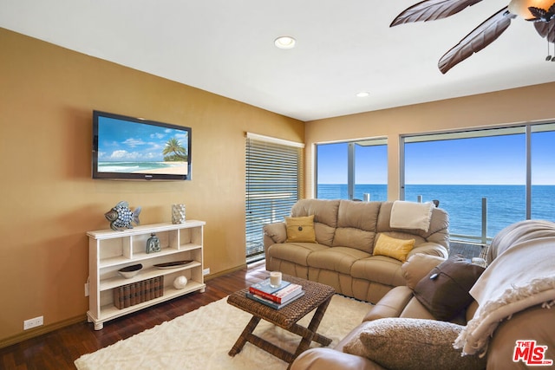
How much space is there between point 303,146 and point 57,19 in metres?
4.09

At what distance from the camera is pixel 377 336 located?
938 millimetres

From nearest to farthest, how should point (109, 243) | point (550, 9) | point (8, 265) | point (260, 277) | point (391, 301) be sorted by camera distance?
point (550, 9) < point (391, 301) < point (8, 265) < point (109, 243) < point (260, 277)

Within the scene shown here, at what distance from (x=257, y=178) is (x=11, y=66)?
314 centimetres

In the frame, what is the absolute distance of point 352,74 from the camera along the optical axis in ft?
10.0

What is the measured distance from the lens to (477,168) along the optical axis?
159 inches

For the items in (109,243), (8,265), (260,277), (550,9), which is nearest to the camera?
(550,9)

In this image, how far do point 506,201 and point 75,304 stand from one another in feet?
17.7

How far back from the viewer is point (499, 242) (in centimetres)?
178

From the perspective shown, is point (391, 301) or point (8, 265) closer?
point (391, 301)

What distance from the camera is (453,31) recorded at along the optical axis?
7.15ft

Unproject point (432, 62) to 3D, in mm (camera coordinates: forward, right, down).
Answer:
(2746, 1635, -1292)

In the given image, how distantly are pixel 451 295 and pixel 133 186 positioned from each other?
306cm

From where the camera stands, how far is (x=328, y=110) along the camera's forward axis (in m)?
4.62

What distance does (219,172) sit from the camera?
385 cm

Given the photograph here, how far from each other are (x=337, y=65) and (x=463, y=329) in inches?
105

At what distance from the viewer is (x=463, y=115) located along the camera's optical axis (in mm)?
3785

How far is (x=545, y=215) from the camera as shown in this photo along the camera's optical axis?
337 cm

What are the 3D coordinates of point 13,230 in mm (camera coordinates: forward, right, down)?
(2188, -2222, 387)

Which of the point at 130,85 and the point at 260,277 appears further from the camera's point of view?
the point at 260,277

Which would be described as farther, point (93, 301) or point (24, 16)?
point (93, 301)

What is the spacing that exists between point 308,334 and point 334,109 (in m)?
3.67

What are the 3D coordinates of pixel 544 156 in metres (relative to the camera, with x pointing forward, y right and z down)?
(3.39, 3.48, -0.37)
